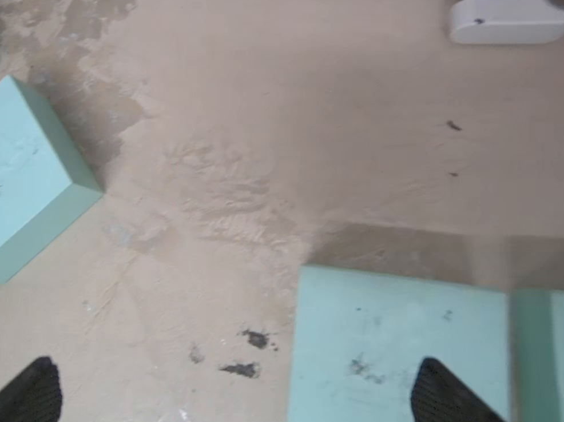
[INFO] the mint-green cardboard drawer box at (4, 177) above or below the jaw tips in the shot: above
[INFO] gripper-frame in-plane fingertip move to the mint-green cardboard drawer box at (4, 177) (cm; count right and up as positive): [-15.0, -2.6]
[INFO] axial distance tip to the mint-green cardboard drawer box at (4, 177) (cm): 15.5
